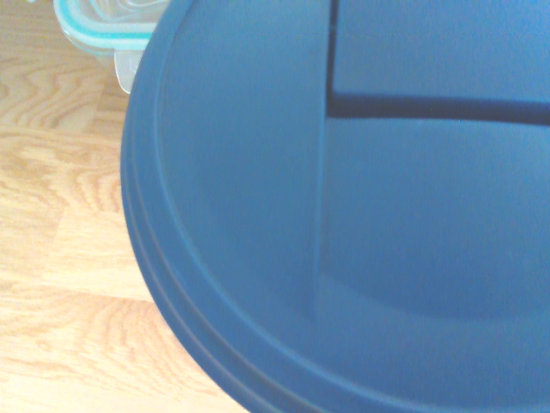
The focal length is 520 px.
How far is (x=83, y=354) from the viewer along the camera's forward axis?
0.296 m

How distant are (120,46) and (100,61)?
0.241 ft

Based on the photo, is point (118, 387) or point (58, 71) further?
point (58, 71)

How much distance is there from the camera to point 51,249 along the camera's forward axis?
0.317 metres

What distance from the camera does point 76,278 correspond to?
0.310 metres

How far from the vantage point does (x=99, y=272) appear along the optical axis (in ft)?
1.022

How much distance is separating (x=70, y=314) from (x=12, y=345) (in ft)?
0.115

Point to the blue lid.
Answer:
(361, 215)

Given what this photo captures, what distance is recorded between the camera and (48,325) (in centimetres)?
30.2

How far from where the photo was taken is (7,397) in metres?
0.289

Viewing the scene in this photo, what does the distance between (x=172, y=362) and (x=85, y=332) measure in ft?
0.175

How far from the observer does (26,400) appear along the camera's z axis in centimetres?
28.9

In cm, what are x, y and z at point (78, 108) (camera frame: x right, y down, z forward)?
(-13.1, -6.2, 34.8)

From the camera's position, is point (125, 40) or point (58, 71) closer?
point (125, 40)

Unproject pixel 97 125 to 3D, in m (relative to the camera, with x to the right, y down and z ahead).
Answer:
(-0.117, -0.050, 0.344)

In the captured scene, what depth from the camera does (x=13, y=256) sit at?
315 mm

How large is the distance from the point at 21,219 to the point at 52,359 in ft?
0.287
